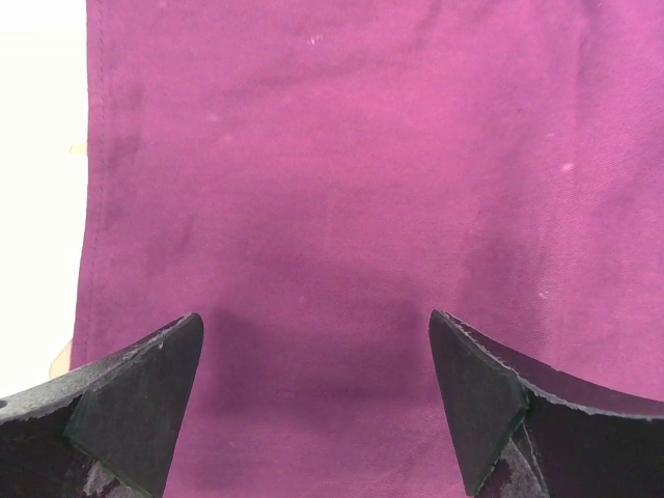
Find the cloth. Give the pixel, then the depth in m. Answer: (342, 157), 0.171 meters
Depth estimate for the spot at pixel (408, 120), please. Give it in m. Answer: 0.171 meters
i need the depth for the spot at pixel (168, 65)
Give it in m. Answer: 0.173 meters
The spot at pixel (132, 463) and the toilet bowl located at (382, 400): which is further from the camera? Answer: not in this picture
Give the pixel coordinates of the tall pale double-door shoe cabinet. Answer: no tall pale double-door shoe cabinet in view
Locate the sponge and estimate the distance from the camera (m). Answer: not in frame
